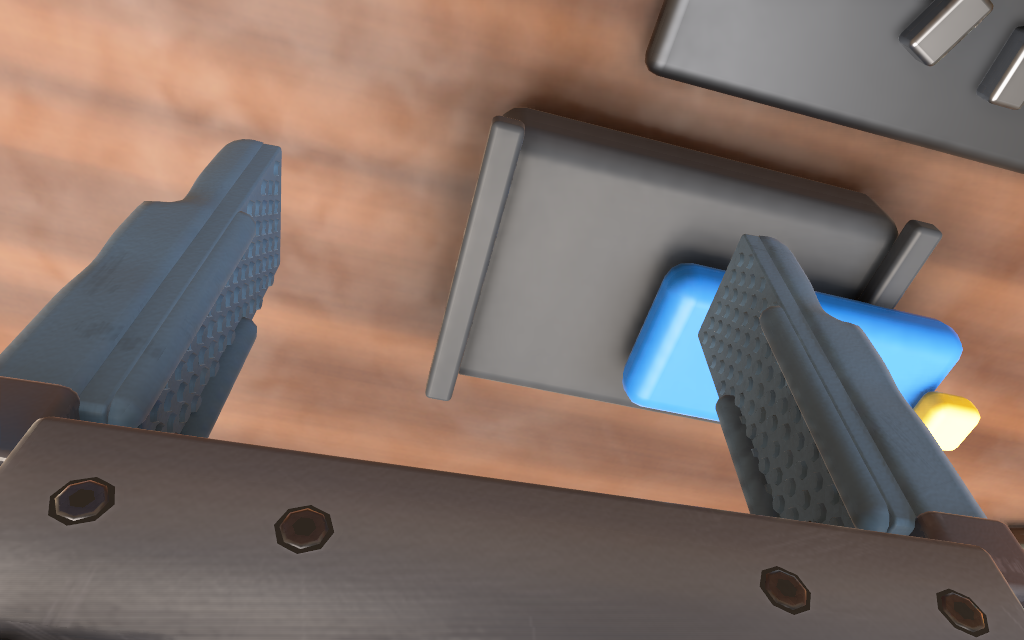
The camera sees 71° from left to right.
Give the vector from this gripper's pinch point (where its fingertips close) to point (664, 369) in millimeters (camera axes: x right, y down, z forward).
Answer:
(51, 32, 84)

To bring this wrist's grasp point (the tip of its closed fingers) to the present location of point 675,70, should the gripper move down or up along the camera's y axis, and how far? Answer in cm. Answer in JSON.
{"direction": "up", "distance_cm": 6.3}

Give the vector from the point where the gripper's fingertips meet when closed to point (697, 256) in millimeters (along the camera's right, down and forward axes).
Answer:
(63, -6, 86)

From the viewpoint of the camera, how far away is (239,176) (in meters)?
0.13

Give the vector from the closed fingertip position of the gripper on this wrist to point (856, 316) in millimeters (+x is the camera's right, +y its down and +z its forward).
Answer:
(112, 14, 78)

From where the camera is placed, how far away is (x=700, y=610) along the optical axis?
0.06 metres

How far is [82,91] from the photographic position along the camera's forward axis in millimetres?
236

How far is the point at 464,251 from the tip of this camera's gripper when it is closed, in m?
0.08

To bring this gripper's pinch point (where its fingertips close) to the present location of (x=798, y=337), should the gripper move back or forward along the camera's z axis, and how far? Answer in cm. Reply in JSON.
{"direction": "back", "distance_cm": 3.2}

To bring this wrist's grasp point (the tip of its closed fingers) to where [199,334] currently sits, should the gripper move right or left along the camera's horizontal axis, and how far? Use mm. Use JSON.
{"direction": "left", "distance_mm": 46}

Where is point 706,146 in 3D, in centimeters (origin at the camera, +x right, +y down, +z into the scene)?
(6.8, -6.1, 25.0)

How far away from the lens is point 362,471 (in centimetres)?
6.6

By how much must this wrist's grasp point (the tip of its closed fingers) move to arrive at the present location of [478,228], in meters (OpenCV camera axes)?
(-0.010, -0.013, 0.070)

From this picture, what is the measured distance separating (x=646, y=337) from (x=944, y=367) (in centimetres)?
10.0

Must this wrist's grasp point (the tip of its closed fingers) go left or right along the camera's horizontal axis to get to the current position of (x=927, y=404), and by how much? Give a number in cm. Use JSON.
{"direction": "right", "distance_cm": 14.0}

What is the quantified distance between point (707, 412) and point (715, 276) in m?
0.05

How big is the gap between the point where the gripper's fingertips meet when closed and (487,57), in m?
0.11

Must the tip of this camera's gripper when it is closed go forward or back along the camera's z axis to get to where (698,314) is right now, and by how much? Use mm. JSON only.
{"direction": "forward", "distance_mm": 71}

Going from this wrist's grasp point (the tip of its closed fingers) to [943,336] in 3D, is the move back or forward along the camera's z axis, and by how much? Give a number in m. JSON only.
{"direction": "forward", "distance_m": 0.082}
